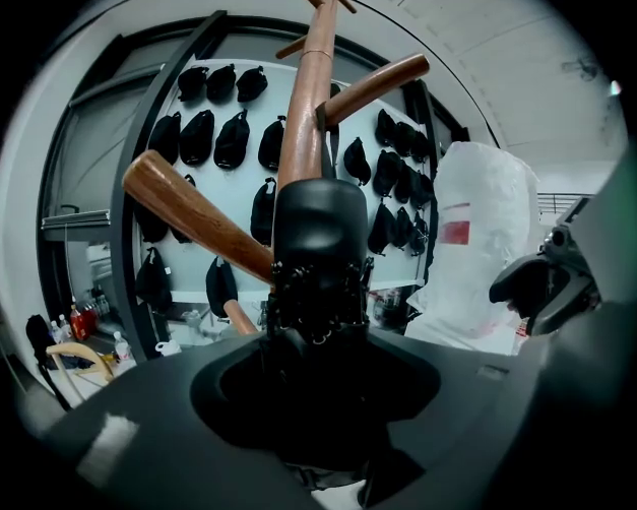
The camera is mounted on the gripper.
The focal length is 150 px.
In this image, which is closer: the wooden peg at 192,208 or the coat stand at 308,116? wooden peg
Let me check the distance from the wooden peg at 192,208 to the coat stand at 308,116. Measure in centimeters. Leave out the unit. 10.8
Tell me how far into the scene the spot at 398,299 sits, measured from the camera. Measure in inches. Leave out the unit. 44.7
